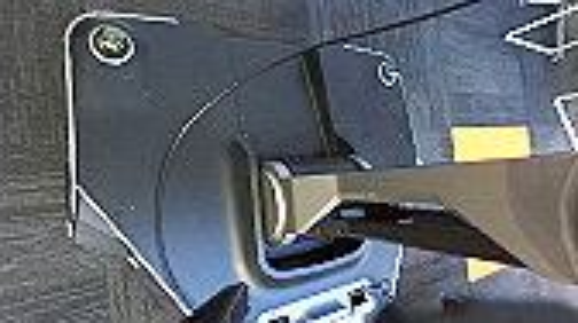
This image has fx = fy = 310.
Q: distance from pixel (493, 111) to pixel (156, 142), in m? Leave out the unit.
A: 1.53
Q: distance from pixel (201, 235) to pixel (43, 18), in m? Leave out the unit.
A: 0.57
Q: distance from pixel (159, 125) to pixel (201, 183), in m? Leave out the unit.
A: 0.10
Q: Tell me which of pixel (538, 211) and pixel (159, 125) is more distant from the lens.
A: pixel (159, 125)
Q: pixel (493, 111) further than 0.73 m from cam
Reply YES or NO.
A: YES.
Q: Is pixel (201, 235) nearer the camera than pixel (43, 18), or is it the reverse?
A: pixel (201, 235)
